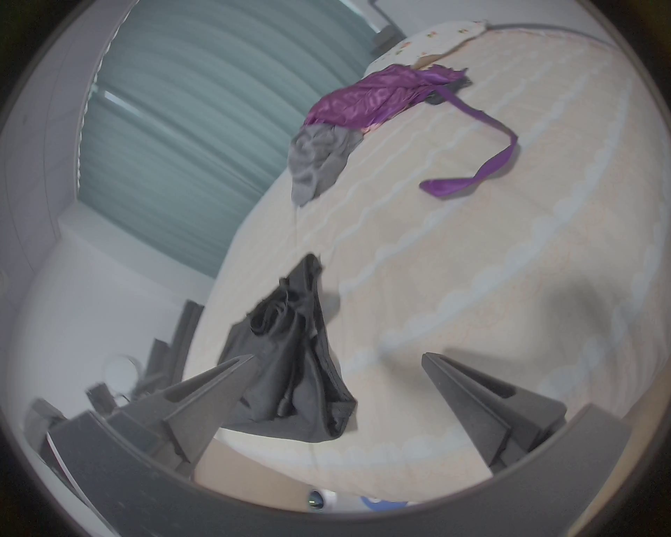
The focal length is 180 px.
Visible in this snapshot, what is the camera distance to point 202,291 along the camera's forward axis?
2.175 metres

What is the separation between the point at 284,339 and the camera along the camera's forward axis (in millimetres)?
181

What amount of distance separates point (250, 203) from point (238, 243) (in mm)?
837

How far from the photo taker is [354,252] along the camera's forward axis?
0.687 ft

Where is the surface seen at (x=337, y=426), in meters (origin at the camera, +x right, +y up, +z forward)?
(0.002, -0.122, 0.113)

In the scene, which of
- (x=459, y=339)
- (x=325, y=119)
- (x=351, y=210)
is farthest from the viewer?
(x=325, y=119)

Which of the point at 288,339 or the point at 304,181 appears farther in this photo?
the point at 304,181

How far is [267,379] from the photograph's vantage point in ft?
0.524

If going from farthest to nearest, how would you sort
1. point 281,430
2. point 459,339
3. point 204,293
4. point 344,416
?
point 204,293 → point 281,430 → point 344,416 → point 459,339

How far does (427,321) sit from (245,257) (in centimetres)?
68.2

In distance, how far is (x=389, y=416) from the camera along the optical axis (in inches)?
3.97

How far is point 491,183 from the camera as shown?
116 mm

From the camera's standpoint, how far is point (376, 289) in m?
0.164

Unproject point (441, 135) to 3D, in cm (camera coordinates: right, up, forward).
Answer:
(14.1, 17.6, 18.5)

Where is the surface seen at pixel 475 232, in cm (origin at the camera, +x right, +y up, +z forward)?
(10.7, 2.8, 11.6)

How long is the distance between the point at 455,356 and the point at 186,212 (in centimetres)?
239.0

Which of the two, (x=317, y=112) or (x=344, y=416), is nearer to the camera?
(x=344, y=416)

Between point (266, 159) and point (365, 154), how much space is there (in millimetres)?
1453

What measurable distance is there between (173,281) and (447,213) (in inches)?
112.43

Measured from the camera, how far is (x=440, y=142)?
0.181m

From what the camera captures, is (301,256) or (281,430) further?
(301,256)

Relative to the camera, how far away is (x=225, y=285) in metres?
0.745

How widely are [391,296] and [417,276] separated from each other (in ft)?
0.091
